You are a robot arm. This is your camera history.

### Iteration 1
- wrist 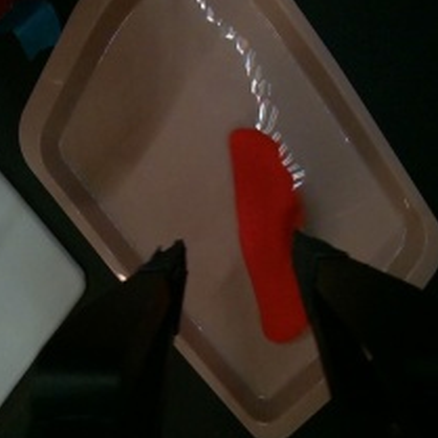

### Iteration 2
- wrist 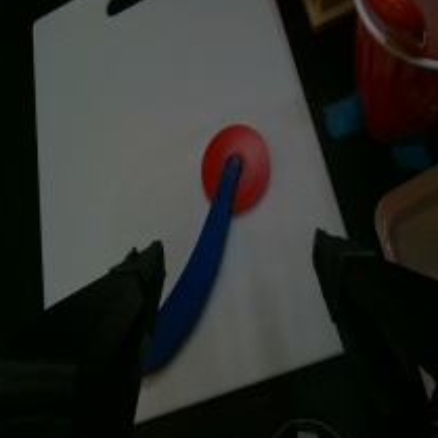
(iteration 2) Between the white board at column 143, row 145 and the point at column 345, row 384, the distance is 229 mm.
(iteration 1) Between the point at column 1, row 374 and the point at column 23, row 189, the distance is 91 mm.
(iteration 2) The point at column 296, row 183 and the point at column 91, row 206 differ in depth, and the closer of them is the point at column 296, row 183.
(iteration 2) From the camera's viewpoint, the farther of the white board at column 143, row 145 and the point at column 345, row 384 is the white board at column 143, row 145.
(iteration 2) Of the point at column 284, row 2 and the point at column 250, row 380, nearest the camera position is the point at column 250, row 380.
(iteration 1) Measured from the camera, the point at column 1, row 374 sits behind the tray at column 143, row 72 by 33 mm.
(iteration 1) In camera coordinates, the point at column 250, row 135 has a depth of 178 mm.
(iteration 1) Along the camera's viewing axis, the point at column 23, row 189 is 193 mm out.
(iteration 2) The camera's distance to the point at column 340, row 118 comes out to 273 mm.
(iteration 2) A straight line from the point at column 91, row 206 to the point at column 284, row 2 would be 235 mm long.
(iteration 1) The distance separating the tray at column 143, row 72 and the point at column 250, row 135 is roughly 63 mm.
